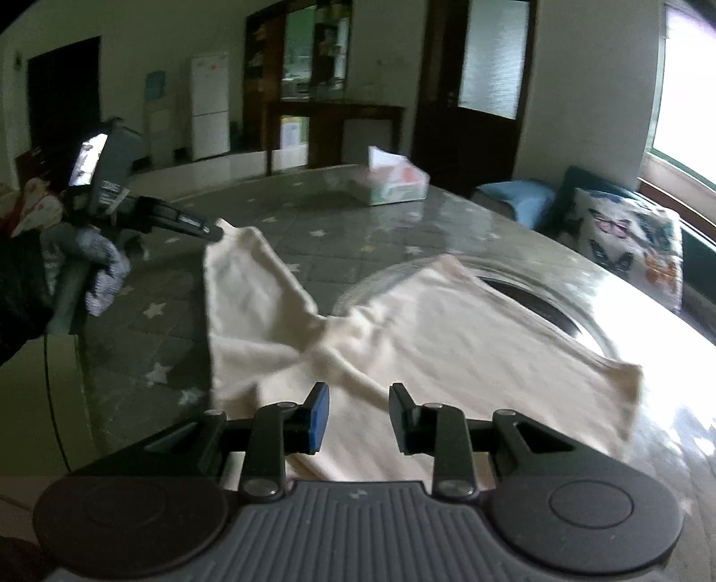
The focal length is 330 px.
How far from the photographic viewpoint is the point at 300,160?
11.609ft

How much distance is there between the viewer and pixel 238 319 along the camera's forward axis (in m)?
0.293

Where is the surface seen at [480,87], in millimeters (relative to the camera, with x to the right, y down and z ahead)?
(949, -1730, 2011)

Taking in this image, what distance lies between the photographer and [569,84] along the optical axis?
50.28 inches

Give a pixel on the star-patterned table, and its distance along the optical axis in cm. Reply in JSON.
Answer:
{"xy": [286, 223], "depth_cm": 47.6}

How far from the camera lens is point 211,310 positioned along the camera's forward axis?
295mm

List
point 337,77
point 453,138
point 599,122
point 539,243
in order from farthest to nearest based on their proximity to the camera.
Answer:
point 337,77 > point 453,138 > point 599,122 > point 539,243

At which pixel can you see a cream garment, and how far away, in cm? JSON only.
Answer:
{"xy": [447, 331], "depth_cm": 30.9}

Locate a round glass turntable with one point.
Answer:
(537, 295)

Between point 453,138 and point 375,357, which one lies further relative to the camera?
point 453,138

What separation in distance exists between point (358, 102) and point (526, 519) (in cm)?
287.1

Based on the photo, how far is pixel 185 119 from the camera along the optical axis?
335.4 centimetres

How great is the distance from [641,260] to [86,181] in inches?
65.98

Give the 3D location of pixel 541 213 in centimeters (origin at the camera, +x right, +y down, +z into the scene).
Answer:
(87.9, -46.9, 137.0)

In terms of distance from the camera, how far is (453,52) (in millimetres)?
1895

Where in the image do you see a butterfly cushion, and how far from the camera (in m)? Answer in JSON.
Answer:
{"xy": [627, 237], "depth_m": 1.087}

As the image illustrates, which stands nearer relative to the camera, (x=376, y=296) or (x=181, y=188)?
(x=376, y=296)

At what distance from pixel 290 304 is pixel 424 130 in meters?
2.474

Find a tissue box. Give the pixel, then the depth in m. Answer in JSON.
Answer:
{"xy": [394, 181], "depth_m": 0.546}

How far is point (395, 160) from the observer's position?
56.0 centimetres

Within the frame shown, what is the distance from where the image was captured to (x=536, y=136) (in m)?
1.594

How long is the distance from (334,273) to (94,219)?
260mm
